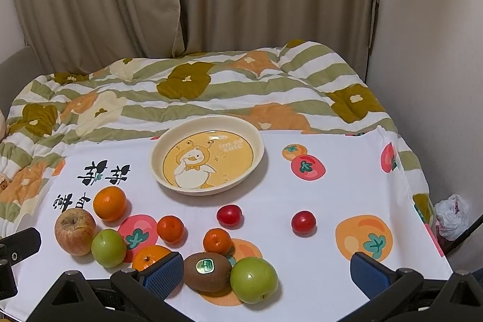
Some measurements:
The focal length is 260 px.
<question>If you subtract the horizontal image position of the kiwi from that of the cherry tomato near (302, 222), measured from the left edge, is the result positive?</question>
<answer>yes</answer>
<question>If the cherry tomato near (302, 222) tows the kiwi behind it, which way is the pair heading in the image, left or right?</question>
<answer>right</answer>
